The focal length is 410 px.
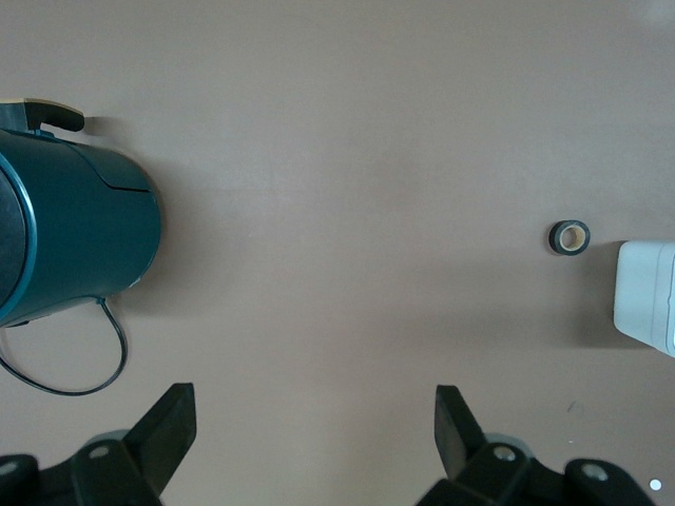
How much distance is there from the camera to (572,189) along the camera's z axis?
60.8cm

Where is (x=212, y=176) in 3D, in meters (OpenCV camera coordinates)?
(-0.195, -0.123, 0.619)

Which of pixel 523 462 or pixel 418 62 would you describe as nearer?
pixel 523 462

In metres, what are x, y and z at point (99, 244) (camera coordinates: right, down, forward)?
(-0.280, -0.016, 0.471)

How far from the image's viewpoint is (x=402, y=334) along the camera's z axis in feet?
2.086

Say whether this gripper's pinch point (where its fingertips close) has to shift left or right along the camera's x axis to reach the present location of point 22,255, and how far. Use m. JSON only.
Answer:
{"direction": "left", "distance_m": 0.283}

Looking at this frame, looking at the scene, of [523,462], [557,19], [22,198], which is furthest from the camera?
[557,19]

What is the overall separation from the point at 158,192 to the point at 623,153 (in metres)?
0.701

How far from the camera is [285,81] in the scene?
0.603 metres

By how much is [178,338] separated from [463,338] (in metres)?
0.447

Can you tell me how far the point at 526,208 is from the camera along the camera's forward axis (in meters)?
0.612

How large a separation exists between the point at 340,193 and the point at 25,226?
1.261 feet

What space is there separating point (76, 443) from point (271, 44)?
70.7cm

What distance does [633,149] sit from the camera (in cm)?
60.0

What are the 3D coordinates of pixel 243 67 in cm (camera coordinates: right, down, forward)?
(-14.5, -28.1, 60.2)

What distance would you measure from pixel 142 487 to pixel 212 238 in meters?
0.570

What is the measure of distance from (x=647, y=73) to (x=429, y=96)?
12.41 inches

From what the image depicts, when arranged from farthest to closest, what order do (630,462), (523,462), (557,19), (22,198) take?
(630,462) → (557,19) → (22,198) → (523,462)

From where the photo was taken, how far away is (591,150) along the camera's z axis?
0.602 metres

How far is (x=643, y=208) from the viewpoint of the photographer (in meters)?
0.608

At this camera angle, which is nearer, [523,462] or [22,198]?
[523,462]

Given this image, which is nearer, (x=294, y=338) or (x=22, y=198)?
(x=22, y=198)

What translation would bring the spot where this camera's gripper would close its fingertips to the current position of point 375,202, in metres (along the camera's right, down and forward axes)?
(0.063, -0.145, 0.453)

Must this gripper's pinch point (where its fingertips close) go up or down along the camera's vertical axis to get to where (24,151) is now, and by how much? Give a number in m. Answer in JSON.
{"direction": "up", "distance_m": 0.168}

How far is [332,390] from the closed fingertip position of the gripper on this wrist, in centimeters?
50.6

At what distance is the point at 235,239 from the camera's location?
628 millimetres

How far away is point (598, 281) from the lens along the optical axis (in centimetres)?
62.0
